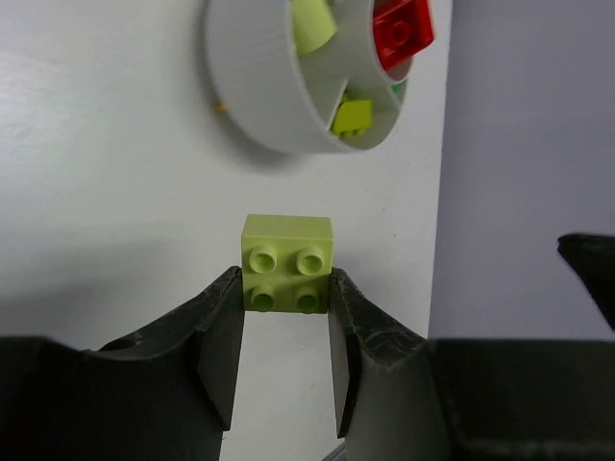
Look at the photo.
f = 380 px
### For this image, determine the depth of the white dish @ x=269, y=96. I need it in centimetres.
It's roughly 23.4 centimetres from the lens.

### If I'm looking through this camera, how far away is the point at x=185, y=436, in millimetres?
About 74 millimetres.

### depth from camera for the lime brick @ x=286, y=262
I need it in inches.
5.3 inches or so.

